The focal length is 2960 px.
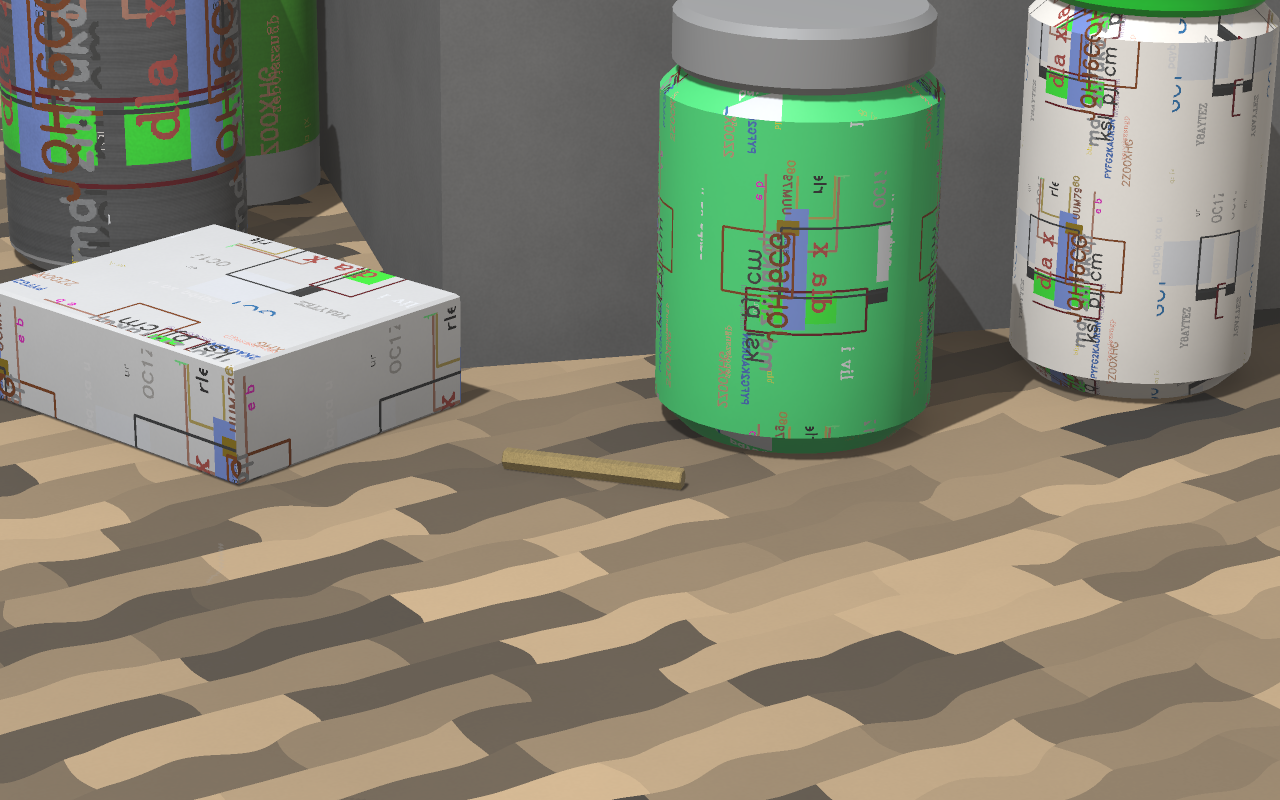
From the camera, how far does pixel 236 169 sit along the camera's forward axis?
81.7 centimetres

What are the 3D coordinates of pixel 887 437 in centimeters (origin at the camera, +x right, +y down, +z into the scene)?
(5.8, 0.9, 69.8)

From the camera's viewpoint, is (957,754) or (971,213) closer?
(957,754)

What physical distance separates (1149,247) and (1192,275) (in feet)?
0.044

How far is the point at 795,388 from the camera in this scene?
67.6 cm

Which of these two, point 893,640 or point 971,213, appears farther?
point 971,213

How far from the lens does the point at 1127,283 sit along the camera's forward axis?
0.711 metres

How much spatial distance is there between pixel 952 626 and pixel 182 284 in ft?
0.718

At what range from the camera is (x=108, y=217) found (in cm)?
79.6

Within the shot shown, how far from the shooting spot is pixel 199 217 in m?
0.806

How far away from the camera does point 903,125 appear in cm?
66.3

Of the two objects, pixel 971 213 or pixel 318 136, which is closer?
pixel 971 213

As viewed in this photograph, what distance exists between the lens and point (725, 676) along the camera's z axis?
0.574 meters

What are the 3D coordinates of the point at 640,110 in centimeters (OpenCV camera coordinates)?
(0.0, -7.1, 73.1)

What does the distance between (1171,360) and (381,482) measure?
0.642 ft

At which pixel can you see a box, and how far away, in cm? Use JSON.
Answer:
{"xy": [228, 350], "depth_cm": 66.5}

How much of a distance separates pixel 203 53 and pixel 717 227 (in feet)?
0.624

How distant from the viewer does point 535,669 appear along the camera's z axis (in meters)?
0.576
